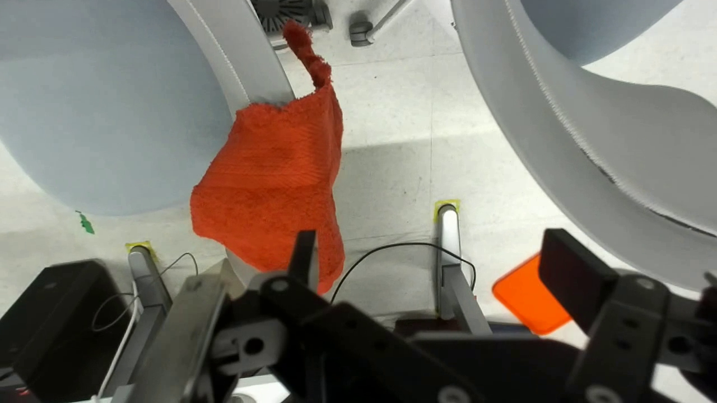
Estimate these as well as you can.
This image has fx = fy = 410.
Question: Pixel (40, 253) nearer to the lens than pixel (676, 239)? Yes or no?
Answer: No

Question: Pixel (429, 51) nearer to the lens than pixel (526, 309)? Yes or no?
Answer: Yes

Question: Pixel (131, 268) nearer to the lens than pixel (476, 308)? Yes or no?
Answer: No

